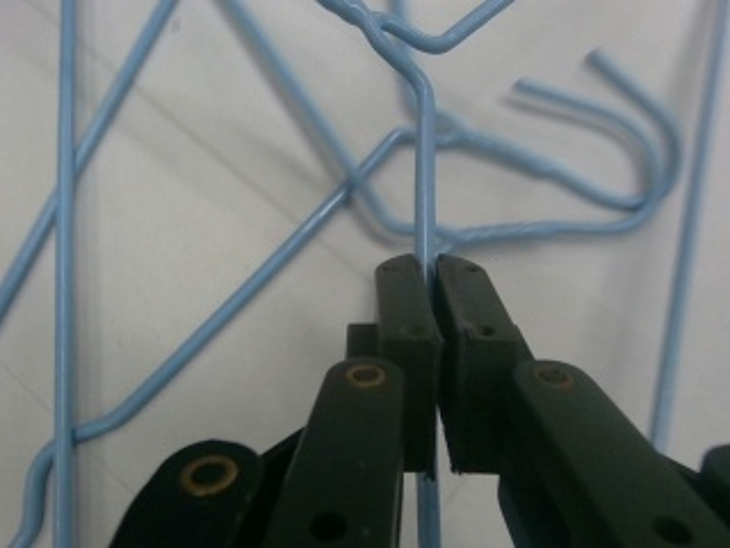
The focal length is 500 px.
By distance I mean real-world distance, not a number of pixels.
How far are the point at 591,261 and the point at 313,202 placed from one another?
0.315 ft

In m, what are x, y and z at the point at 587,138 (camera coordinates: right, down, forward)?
(0.081, -0.050, 0.178)

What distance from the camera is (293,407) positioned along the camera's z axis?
0.15 meters

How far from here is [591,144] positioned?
0.581ft

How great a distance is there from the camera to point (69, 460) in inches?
5.61

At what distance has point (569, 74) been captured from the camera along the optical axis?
0.18m

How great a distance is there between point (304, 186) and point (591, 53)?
12.3 cm

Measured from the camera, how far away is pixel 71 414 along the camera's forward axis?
14.7 cm

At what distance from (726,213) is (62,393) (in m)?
0.23

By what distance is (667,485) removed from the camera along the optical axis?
0.160ft

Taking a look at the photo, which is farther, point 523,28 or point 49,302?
point 523,28

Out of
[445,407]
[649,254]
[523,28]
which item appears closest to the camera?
[445,407]

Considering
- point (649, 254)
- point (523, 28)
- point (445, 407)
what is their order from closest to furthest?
1. point (445, 407)
2. point (649, 254)
3. point (523, 28)

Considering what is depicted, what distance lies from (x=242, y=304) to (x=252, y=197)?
37mm

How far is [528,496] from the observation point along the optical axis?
66mm

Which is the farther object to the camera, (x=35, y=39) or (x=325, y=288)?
(x=35, y=39)

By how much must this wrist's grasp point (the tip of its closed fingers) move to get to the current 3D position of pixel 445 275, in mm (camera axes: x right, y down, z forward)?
(4, -6, -14)

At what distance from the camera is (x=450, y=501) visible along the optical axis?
144 millimetres

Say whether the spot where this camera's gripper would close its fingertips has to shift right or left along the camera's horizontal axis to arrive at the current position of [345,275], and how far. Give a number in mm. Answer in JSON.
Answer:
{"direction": "left", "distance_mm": 18}

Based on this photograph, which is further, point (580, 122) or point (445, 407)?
point (580, 122)

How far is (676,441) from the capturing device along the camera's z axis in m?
0.15

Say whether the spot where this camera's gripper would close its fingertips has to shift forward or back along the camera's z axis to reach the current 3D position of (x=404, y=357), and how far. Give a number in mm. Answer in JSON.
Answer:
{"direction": "back", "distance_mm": 35}

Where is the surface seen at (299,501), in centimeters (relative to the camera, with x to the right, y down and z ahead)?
(-0.6, 2.2, 4.8)

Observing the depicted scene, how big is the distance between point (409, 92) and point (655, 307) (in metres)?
0.11

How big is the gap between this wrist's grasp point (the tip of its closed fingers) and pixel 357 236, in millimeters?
58

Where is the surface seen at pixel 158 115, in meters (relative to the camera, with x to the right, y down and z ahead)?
(-0.072, -0.055, 0.174)

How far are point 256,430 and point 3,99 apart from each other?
144mm
